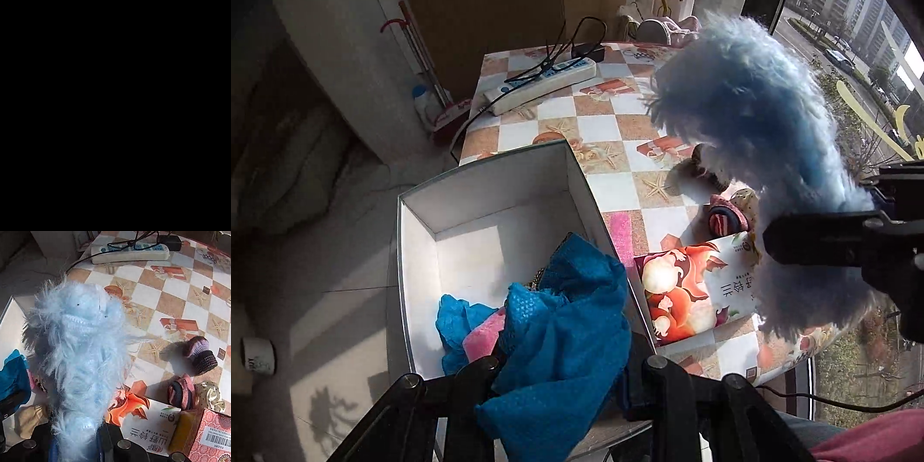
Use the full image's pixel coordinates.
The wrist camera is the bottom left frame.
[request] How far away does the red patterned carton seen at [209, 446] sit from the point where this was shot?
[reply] About 166 millimetres from the camera.
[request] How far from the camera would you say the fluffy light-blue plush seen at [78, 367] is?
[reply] Looks like 79 millimetres.
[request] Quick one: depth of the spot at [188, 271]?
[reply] I'd say 450 millimetres.
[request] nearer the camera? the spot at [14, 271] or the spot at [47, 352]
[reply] The spot at [47, 352] is the nearer one.
